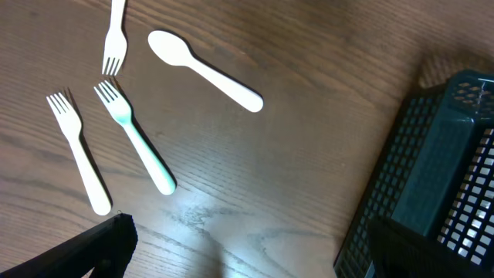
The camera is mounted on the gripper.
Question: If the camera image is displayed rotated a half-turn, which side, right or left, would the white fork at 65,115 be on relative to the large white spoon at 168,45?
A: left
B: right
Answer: B: right

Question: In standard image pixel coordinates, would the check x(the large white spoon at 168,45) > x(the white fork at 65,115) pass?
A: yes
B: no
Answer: A: yes

